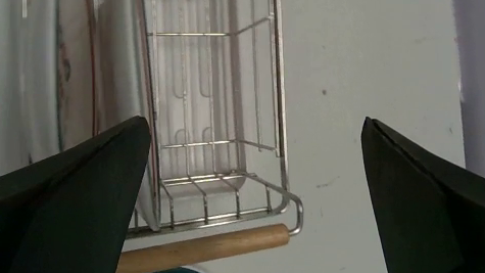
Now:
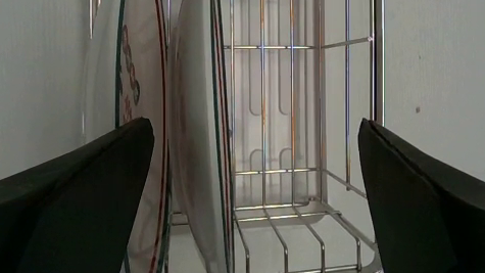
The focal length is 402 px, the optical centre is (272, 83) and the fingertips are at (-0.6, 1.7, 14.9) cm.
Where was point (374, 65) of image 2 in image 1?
[275, 46]
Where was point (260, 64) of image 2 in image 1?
[182, 51]
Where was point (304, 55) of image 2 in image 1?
[222, 43]
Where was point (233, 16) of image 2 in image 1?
[155, 6]
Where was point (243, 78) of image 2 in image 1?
[166, 63]
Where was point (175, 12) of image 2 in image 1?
[101, 3]
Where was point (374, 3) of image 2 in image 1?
out of view
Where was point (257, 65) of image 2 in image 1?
[179, 52]
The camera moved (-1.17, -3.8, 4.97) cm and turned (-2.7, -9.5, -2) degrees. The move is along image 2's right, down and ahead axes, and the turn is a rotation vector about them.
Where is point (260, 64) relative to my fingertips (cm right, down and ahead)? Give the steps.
Same point in image 1: (182, 51)
Lens distortion: small
Corrected for the turn = (182, 51) rotated by (2.7, 9.5, 2) degrees = (251, 31)
Parallax in y = 31 - 64 = -33 px
Pixels from centre = 31 - 83 = -52 px
Depth = (focal length × move down - pixels from centre × move ahead) / parallax = (402 × (-3.8) - (-52) × 4.97) / (-33) = (-1527.6 - (-258.44)) / (-33) = -1269.16 / (-33) = 38.5 cm
Right of the camera = (x - centre x) × depth / focal length = (260 - 272) × 38.5 / 402 = -1.1 cm
Down from the camera = (y - centre y) × depth / focal length = (64 - 83) × 38.5 / 402 = -1.8 cm
From the fingertips = (right, down, depth) - fingertips = (-1.1, -1.8, 38.5) - (-0.6, 1.7, 14.9) = (-0.5, -3.5, 23.6) cm
Would the fingertips close on that exact spot? no
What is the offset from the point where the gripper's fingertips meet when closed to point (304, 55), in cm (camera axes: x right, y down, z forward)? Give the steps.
Same point in image 1: (222, 43)
Lens distortion: small
Corrected for the turn = (222, 43) rotated by (2.7, 9.5, 2) degrees = (291, 23)
Parallax in y = 23 - 55 = -32 px
Pixels from centre = 23 - 83 = -60 px
Depth = (focal length × move down - pixels from centre × move ahead) / parallax = (402 × (-3.8) - (-60) × 4.97) / (-32) = (-1527.6 - (-298.2)) / (-32) = -1229.4 / (-32) = 38.4 cm
Right of the camera = (x - centre x) × depth / focal length = (304 - 272) × 38.4 / 402 = 3.1 cm
Down from the camera = (y - centre y) × depth / focal length = (55 - 83) × 38.4 / 402 = -2.7 cm
From the fingertips = (right, down, depth) - fingertips = (3.1, -2.7, 38.4) - (-0.6, 1.7, 14.9) = (3.7, -4.4, 23.5) cm
Would the fingertips close on that exact spot? no
